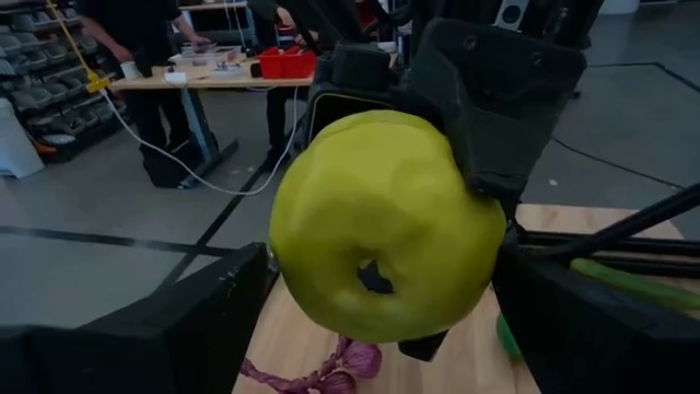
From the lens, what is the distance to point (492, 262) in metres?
0.10

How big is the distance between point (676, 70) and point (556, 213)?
4513 mm

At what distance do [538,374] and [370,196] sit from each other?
5.9 cm

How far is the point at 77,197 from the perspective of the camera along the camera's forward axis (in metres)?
2.82

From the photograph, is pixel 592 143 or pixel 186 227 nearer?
pixel 186 227

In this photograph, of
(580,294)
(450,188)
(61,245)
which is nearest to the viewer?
(580,294)

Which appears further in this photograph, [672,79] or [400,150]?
[672,79]

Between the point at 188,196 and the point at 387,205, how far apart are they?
287.1cm

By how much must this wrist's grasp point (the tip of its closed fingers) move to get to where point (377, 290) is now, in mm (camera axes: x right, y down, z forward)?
(-3, 5, -16)

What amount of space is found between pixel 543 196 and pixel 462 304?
253.9 cm

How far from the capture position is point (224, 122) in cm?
380.5

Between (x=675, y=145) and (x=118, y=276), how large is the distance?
3.92 m

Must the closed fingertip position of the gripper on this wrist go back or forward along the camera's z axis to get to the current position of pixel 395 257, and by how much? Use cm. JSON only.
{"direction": "back", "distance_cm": 2.1}

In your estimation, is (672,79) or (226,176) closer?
(226,176)

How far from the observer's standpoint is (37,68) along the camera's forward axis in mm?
3262

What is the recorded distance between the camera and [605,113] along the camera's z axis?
322.5 cm

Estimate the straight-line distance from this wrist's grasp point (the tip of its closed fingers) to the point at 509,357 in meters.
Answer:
0.47

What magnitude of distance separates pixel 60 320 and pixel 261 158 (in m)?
1.76

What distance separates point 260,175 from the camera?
2.81 meters

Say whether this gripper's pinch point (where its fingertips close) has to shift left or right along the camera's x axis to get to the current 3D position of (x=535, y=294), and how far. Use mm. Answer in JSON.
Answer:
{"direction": "right", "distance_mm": 34}

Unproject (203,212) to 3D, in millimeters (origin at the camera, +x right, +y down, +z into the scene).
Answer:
(-1036, 88, 2466)

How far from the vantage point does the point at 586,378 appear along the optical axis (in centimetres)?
7.0

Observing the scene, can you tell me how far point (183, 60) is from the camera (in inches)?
98.82

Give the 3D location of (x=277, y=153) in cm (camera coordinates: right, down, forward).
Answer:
(-64.0, -39.6, 302.1)

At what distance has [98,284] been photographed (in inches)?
77.33

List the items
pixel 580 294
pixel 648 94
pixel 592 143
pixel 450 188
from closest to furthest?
pixel 580 294, pixel 450 188, pixel 592 143, pixel 648 94

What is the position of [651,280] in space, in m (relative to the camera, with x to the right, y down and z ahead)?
(0.454, 0.122, 0.531)
